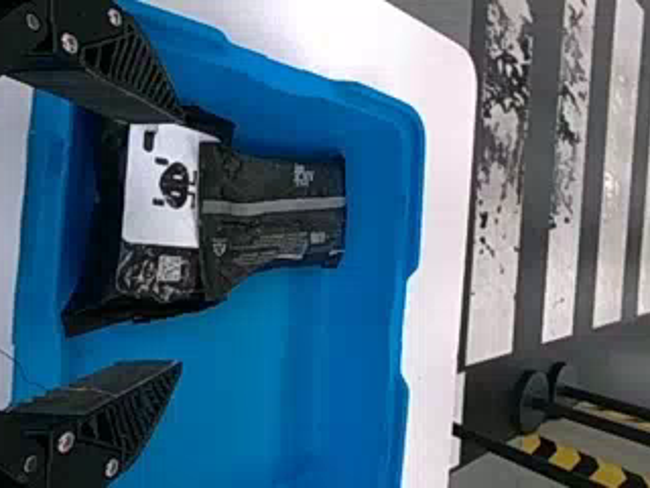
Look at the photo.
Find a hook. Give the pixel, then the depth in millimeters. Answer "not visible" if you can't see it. not visible
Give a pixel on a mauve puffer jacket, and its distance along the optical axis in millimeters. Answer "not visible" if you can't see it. not visible
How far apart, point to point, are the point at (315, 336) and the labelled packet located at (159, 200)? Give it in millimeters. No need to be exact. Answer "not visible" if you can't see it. 184 millimeters.
